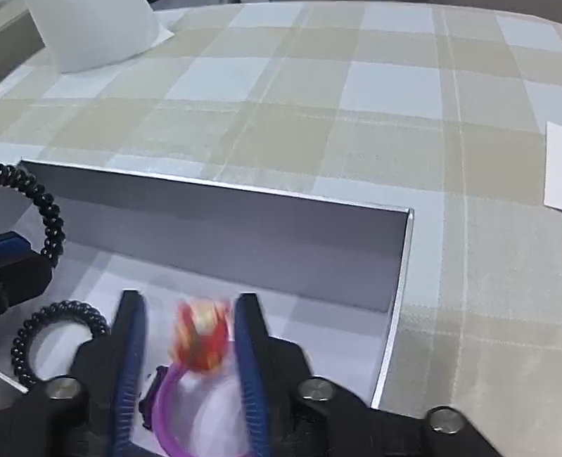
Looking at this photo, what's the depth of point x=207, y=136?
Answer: 29.0 centimeters
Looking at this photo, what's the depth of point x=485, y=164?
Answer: 24.4 centimeters
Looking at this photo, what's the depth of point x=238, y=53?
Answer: 37.3 centimeters
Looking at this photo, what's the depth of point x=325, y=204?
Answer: 14.8 centimeters
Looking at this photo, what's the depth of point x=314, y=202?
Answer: 14.8 centimeters
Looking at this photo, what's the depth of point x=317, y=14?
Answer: 42.3 centimeters
